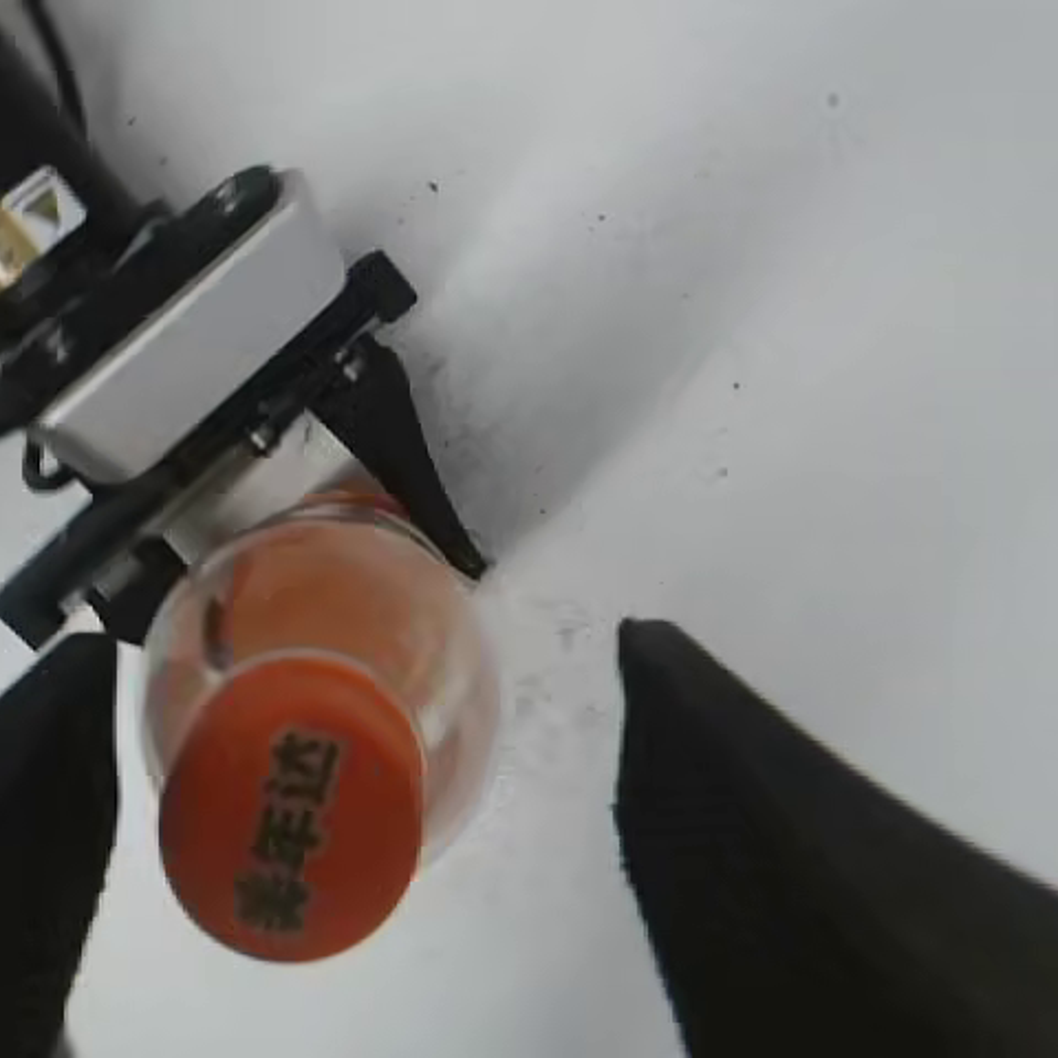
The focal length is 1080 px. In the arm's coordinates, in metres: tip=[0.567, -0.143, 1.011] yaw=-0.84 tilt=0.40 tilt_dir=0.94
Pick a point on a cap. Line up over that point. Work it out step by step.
Cap: pixel (292, 814)
Spot straight below the gripper: (369, 715)
Gap right in the image ≈ -0.007 m
Gap up in the image ≈ -0.007 m
Image right, in the arm's axes = (cos(yaw), sin(yaw)) = (cos(-0.84), sin(-0.84)) = (0.667, -0.745)
Image up, in the arm's axes = (-sin(yaw), cos(yaw)) = (0.745, 0.667)
Move = gap right × image right + gap up × image up = -0.007 × (0.667, -0.745) + (-0.007) × (0.745, 0.667) = (-0.010, 0.001) m
New position = tip + move = (0.567, -0.143) + (-0.010, 0.001) = (0.557, -0.142) m
Length of the move = √((-0.010)² + 0.001²) = 0.010 m
Lined up to begin with (within 0.02 m)? 0.010 < 0.02, so yes
